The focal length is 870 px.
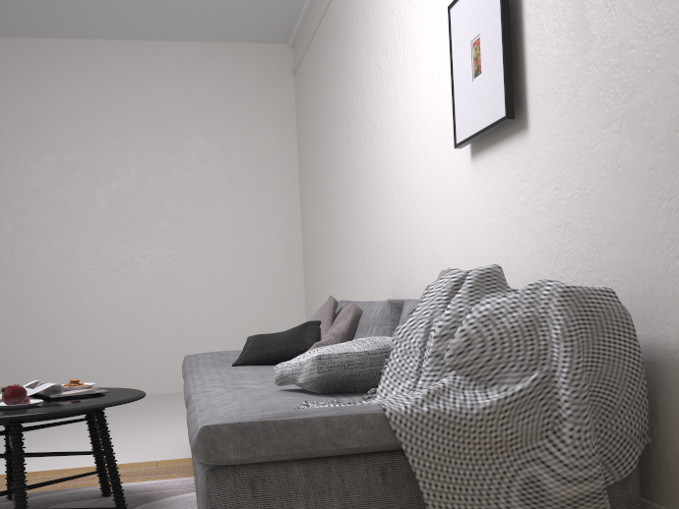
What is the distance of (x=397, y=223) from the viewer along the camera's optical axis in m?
4.75

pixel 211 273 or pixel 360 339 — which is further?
pixel 211 273

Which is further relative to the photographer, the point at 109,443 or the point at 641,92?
the point at 109,443

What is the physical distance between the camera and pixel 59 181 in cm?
793

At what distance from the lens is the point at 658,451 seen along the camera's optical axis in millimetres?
2180

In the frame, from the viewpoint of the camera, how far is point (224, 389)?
3.44 meters

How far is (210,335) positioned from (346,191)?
2.63 metres

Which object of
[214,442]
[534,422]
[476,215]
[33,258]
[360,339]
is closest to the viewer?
[214,442]

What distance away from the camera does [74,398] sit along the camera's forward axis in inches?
131

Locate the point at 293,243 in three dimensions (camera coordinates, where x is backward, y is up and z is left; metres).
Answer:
(-8.27, 0.10, 0.43)

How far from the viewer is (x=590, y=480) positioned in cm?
193

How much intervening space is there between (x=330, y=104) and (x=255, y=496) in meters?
4.94

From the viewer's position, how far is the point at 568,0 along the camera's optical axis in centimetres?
264

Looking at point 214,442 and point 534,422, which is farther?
point 534,422

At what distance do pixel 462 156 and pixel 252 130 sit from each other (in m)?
4.88

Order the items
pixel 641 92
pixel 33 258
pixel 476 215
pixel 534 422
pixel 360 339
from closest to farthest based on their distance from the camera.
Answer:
pixel 534 422
pixel 641 92
pixel 360 339
pixel 476 215
pixel 33 258

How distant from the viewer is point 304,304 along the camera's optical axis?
825 cm

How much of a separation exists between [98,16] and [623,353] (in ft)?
20.9

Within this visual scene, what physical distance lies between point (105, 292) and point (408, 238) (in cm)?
422

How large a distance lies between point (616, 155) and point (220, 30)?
6.10m

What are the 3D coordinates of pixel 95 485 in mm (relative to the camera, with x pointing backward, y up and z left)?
(-3804, -1007, 1055)

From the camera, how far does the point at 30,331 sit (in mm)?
7798

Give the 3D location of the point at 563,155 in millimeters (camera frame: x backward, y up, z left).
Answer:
(-2696, 308, -696)
